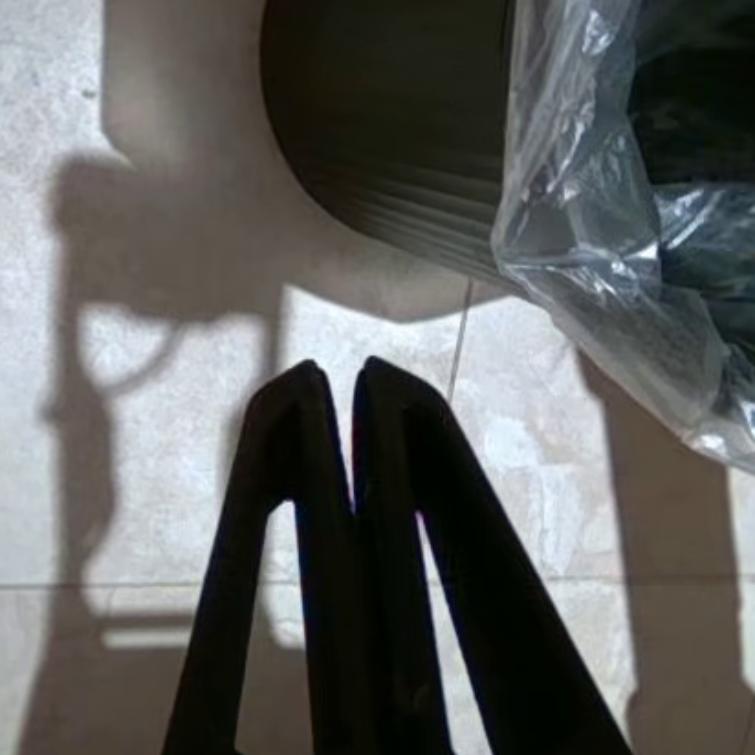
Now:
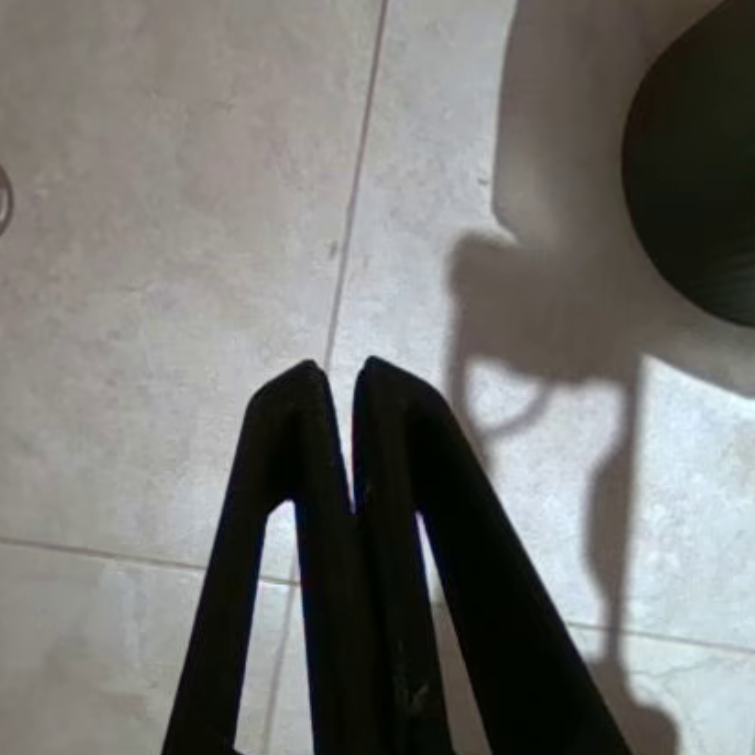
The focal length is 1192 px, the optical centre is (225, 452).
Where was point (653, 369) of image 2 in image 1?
[297, 301]
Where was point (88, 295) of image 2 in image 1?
out of view
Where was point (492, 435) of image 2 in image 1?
[110, 394]
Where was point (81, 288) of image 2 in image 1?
out of view
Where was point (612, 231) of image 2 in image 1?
[248, 144]
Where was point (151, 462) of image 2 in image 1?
out of view
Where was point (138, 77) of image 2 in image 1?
out of view
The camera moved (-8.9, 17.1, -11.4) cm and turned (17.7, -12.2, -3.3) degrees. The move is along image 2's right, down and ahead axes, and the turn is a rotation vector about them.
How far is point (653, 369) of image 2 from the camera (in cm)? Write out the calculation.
Same point in image 1: (297, 301)
Lens distortion: small
With the camera's turn undone = (297, 301) rotated by (-17.7, 12.2, 3.3) degrees = (561, 687)
Shift in y = 687 - 369 = 318 px
Pixels from centre = 687 - 452 = 235 px
Depth = (focal length * move down - pixels from centre * move ahead) / shift = (1192 * 17.1 - 235 * (-11.4)) / 318 = (20383.2 - (-2679)) / 318 = 23062.2 / 318 = 72.5 cm
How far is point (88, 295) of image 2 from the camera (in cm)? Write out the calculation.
Same point in image 1: out of view, so can't triangulate
Depth by eye ~ 67.6 cm
